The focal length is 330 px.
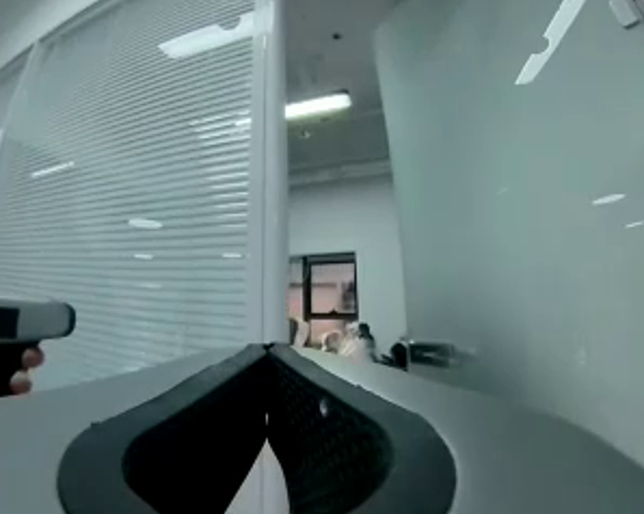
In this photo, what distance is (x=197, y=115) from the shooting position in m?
0.640

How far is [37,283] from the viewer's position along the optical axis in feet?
2.385

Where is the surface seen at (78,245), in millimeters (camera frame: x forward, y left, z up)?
(694, 613, 6)

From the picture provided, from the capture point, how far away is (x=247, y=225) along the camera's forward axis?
0.580 meters

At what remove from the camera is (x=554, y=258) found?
1.684ft

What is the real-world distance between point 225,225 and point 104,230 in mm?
347

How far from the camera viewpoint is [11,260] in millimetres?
776

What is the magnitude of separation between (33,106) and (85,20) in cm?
41.2

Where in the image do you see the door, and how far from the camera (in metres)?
(532, 201), 0.531 metres

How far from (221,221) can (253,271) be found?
0.124 m

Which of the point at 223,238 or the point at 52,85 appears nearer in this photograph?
the point at 223,238

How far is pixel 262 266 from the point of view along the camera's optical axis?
558mm

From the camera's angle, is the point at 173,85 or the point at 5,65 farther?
the point at 5,65

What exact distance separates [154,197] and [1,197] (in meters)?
0.820

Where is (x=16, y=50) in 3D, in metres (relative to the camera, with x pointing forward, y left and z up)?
(0.971, 1.523, 0.989)

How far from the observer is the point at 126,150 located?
0.684 meters

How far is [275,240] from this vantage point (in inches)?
22.31
